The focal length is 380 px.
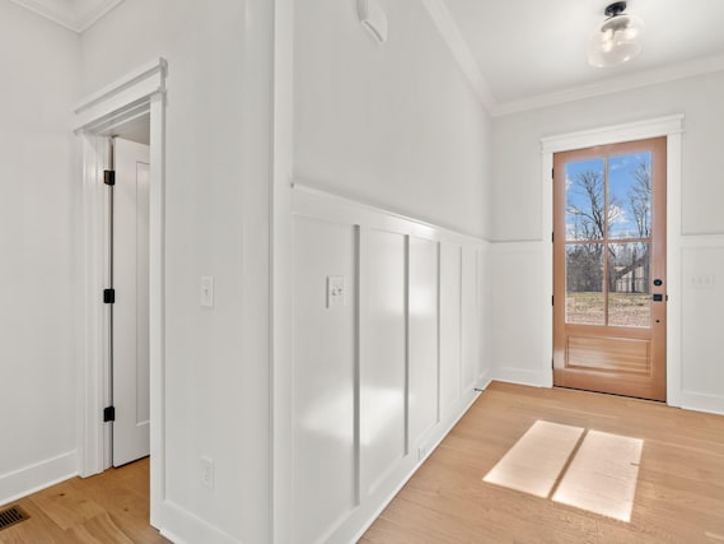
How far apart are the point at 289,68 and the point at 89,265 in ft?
5.63

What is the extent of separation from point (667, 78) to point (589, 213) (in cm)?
126

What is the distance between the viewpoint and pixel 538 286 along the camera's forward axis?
386cm

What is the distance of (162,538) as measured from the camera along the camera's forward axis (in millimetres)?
1636

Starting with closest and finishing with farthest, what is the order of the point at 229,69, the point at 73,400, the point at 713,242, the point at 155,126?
1. the point at 229,69
2. the point at 155,126
3. the point at 73,400
4. the point at 713,242

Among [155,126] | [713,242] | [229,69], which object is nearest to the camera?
[229,69]

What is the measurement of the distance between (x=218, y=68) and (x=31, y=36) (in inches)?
57.7

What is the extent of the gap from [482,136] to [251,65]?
10.0 feet

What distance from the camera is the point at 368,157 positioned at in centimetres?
178

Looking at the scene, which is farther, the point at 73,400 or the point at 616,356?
the point at 616,356

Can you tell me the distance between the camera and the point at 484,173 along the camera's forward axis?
385cm

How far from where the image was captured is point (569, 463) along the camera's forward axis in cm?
236

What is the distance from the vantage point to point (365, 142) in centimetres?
176

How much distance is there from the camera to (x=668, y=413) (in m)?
3.20

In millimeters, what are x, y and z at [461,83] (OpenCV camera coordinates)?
(807, -1541, 3143)

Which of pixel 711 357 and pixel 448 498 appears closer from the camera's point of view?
pixel 448 498

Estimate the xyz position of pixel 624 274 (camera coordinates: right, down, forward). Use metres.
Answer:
(2.38, 0.02, 3.54)

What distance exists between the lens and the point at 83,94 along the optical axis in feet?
7.14

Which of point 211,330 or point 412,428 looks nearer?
point 211,330

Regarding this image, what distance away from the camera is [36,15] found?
2.04 metres

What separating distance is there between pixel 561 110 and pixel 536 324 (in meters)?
2.11

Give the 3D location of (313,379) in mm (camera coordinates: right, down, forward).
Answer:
(-182, 398, 1414)

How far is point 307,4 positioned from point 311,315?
115cm
